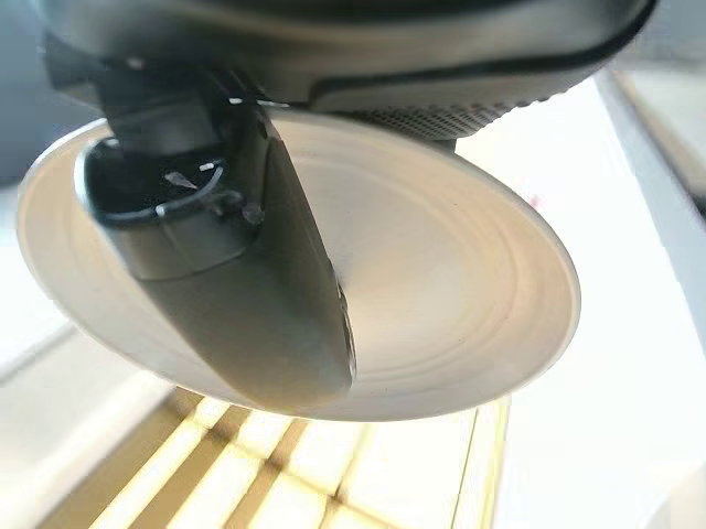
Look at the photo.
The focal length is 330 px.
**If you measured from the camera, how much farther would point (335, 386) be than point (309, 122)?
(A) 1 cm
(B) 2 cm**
(B)

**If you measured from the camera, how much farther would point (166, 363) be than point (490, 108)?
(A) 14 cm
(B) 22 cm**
(A)

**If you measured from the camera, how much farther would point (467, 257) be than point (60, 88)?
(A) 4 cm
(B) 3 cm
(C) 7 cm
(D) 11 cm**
(C)

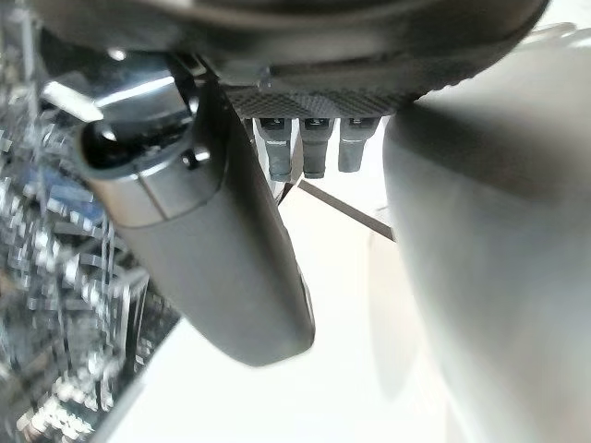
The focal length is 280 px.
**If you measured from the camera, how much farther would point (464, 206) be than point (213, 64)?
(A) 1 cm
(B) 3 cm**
(B)

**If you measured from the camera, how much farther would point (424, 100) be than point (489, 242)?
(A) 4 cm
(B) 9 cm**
(A)

